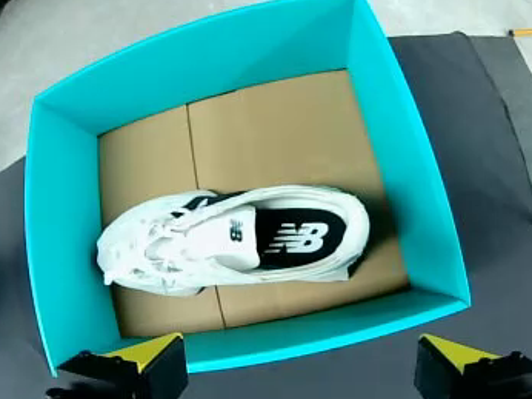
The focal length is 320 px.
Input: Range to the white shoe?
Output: approximately 10.7 inches
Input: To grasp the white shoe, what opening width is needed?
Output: approximately 3.0 inches
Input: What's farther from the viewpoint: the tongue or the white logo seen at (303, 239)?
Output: the white logo
